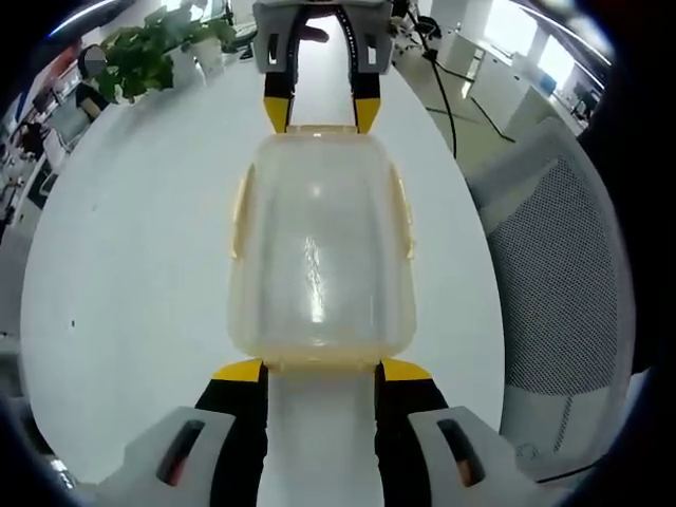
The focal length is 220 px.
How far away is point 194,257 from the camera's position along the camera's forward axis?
0.667ft

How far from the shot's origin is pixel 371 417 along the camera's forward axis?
0.155 metres

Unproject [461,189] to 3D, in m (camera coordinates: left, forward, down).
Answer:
(-0.170, 0.251, -0.087)

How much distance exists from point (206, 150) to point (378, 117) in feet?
0.866

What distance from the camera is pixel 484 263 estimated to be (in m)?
0.213

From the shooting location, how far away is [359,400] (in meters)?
0.161

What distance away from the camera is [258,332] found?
0.164 metres

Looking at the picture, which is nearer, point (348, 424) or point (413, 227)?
point (348, 424)

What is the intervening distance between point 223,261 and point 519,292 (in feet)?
1.132

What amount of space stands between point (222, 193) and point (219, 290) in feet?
0.377

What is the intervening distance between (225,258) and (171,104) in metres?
0.474

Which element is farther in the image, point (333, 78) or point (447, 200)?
point (333, 78)

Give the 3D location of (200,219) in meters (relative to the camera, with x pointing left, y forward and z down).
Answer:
(0.149, 0.220, -0.041)

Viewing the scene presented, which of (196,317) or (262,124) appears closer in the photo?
(196,317)

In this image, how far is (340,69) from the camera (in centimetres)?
36.8

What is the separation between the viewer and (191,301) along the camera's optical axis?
187 mm

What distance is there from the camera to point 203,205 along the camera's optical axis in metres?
0.226
